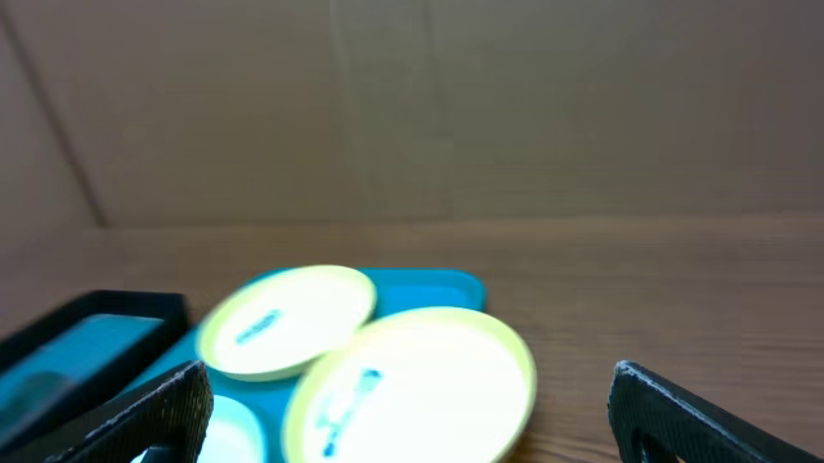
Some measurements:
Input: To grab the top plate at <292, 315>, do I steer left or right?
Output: Hmm, left.
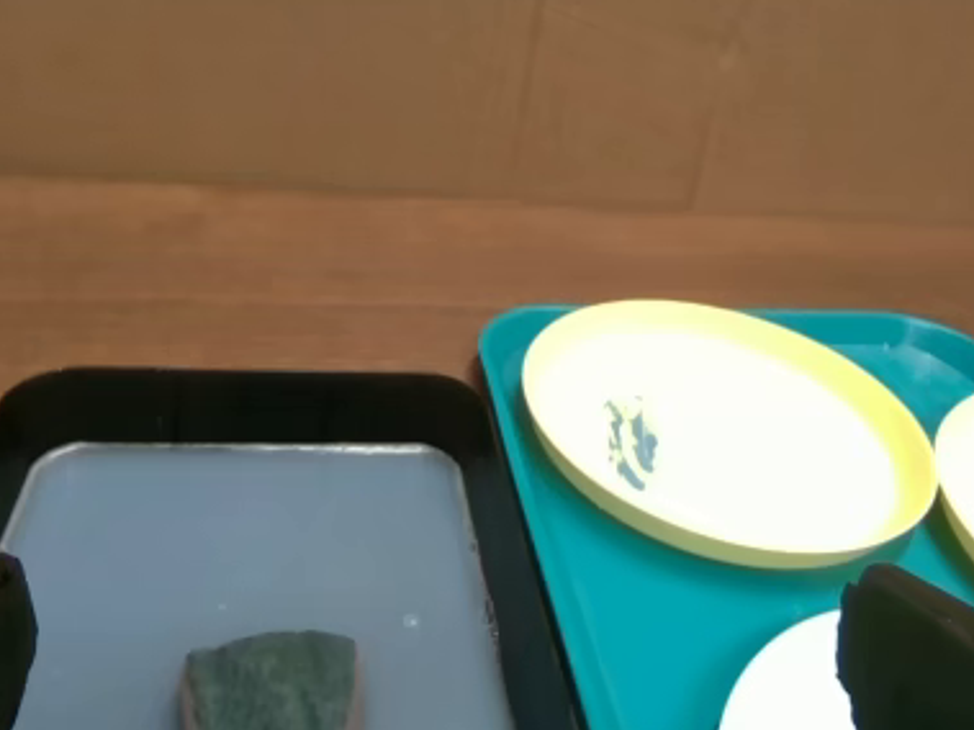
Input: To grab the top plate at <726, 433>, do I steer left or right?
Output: Hmm, right.
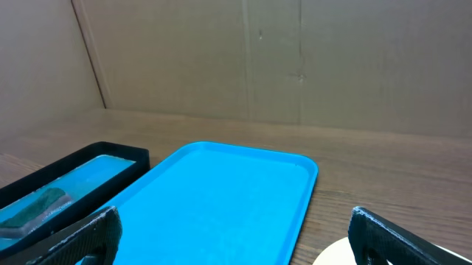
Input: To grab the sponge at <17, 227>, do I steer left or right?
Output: Hmm, left.
